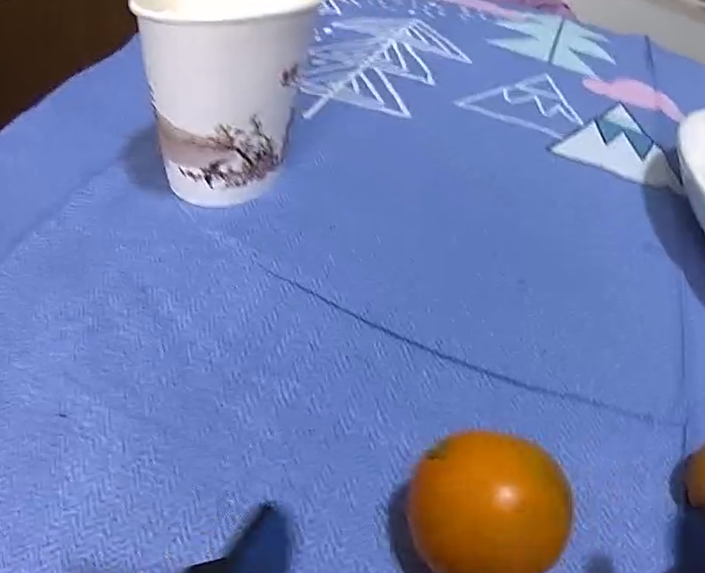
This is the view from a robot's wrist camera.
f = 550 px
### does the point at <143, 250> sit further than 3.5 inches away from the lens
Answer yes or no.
yes

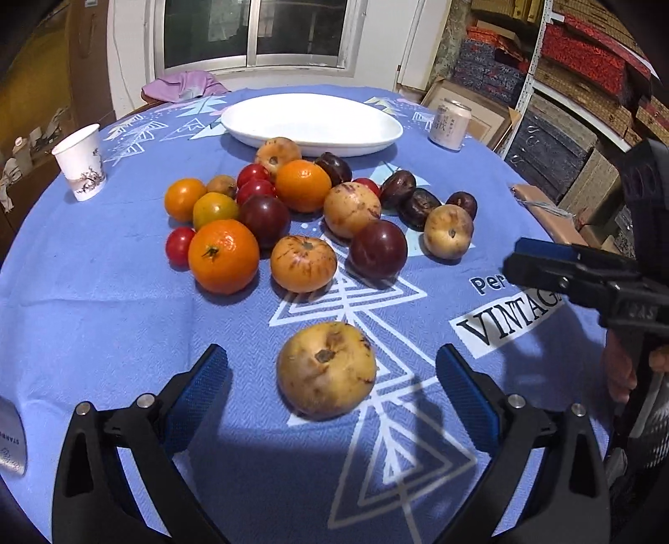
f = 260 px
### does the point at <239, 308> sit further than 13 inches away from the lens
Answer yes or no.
no

